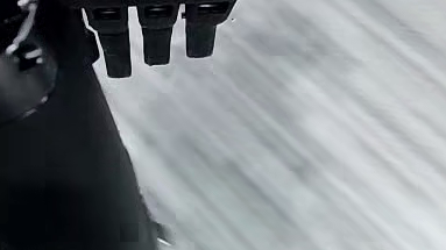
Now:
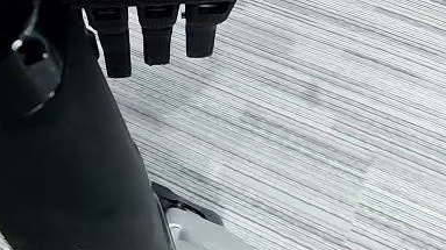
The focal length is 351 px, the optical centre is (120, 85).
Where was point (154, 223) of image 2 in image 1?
on the gripper
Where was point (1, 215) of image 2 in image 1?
on the gripper
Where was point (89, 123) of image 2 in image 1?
on the gripper
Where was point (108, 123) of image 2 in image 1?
on the gripper
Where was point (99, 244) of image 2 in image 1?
on the gripper
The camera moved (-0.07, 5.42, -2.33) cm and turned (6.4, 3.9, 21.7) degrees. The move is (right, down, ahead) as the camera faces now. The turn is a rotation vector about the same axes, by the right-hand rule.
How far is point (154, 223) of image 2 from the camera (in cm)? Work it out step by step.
Match in image 1: it moves with the camera, so can't triangulate
Estimated depth: about 8.4 cm
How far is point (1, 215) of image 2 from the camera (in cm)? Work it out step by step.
Match in image 1: it moves with the camera, so can't triangulate
Estimated depth: about 6.7 cm
